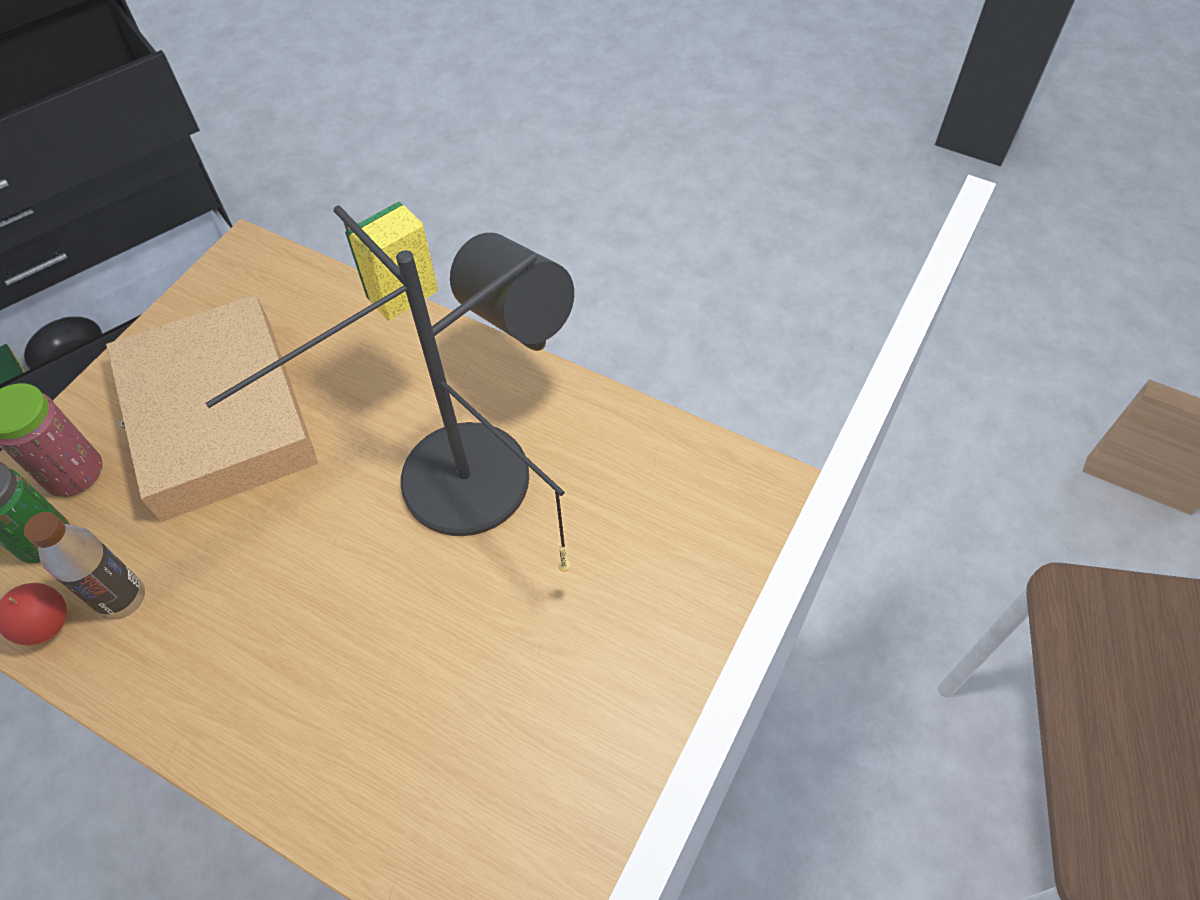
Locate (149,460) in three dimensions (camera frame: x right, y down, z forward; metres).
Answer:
(-0.482, 0.011, 1.013)

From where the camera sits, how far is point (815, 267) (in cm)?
215.5

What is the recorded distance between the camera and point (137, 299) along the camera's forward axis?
2129 mm

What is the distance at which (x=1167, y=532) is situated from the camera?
1.786 meters

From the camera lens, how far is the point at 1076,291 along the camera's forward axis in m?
2.103

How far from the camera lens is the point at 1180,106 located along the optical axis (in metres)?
2.423

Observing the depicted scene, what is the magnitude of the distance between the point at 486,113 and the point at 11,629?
188.1cm

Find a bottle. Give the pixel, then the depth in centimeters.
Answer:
[85,566], 88.9 centimeters

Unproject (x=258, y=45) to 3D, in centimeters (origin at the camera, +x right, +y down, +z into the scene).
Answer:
(-94.7, -112.2, 262.7)

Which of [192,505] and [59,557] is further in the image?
[192,505]

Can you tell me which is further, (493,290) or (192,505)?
(192,505)

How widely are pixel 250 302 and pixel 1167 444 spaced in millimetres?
1548

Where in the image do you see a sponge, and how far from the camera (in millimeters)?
(392, 239), 831 millimeters

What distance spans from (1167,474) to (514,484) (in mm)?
1346

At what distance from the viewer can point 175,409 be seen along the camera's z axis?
3.438ft

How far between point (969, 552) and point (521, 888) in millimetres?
1222

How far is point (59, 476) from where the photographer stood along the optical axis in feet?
3.333

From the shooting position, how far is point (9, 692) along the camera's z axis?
1662mm
